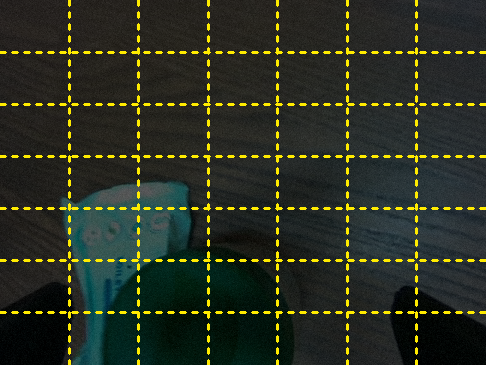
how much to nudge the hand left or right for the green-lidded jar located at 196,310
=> 14 mm to the left.
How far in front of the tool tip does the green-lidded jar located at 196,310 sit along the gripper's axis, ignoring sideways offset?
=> 10 mm.
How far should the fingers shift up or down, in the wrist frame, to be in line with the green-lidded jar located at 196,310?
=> 14 mm down.
